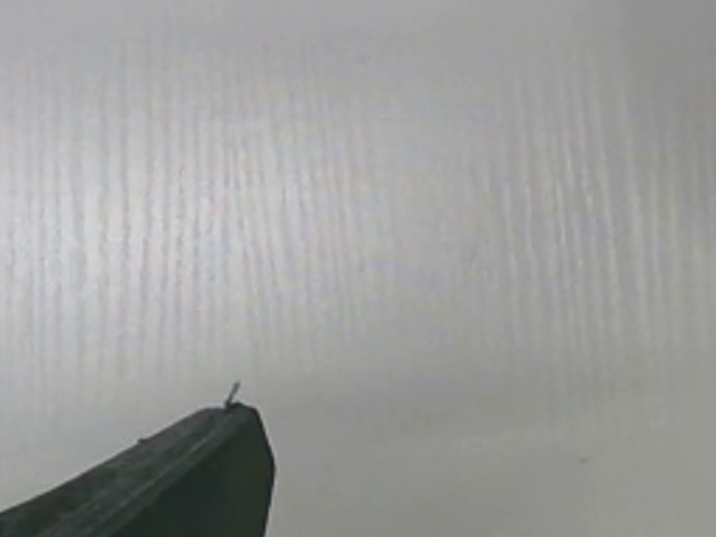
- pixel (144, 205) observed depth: 11.1 inches
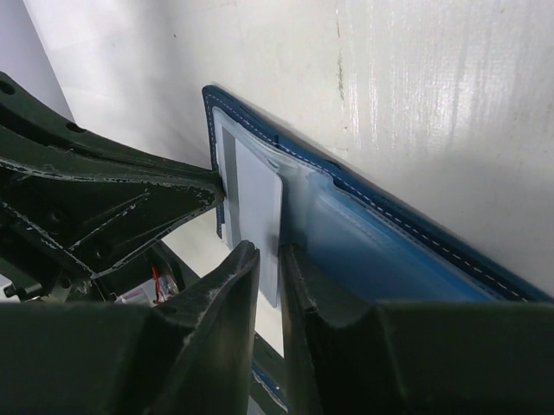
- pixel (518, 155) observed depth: 2.9 inches
